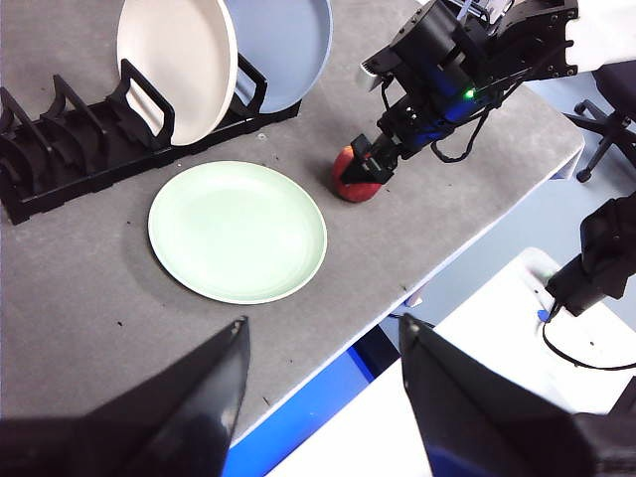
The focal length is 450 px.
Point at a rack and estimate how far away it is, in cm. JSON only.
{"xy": [63, 156], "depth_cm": 50.9}
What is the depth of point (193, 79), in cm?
54.2
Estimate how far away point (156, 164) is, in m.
0.554
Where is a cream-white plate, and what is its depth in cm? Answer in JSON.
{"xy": [237, 231], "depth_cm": 53.1}
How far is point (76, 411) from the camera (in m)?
0.388
